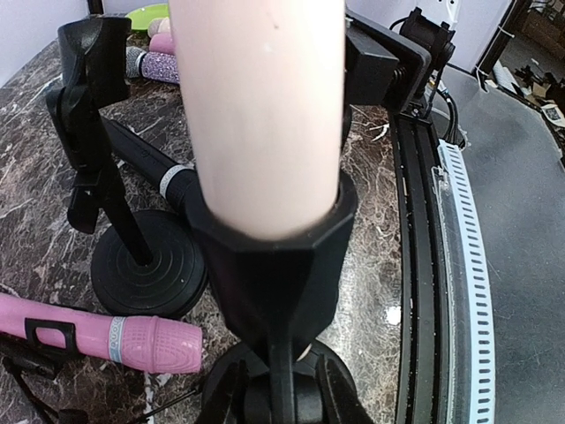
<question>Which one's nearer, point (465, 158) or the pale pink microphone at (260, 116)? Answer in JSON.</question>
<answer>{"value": "pale pink microphone at (260, 116)"}</answer>
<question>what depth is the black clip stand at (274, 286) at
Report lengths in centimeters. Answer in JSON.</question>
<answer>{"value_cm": 5.8}</answer>
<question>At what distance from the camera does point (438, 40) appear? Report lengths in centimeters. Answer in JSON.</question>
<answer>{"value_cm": 35.2}</answer>
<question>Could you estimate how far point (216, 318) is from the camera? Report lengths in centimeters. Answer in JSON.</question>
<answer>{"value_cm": 24.5}</answer>
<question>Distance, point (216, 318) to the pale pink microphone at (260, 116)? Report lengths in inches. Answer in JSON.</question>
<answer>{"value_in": 9.1}</answer>
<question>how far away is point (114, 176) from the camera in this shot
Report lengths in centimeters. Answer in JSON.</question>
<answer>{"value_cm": 14.7}</answer>
